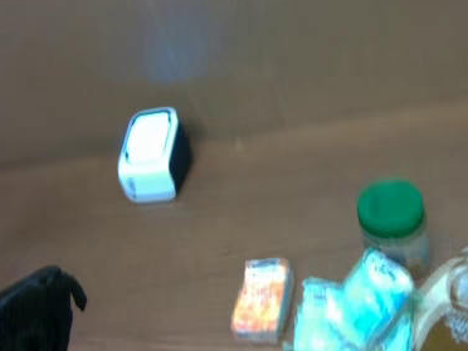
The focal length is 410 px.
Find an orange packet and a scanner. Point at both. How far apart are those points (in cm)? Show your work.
Orange packet: at (262, 296), depth ≈ 42.3 cm
Scanner: at (154, 155), depth ≈ 62.5 cm
Gap in the image plane ≈ 22.5 cm
Depth gap = 62.5 - 42.3 = 20.2 cm
Total distance = sqrt(gap in the image plane^2 + depth gap^2) = sqrt(22.5^2 + 20.2^2) = 30.2 cm
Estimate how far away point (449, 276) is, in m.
0.412
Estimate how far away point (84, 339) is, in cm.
47.1
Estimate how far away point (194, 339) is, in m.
0.434
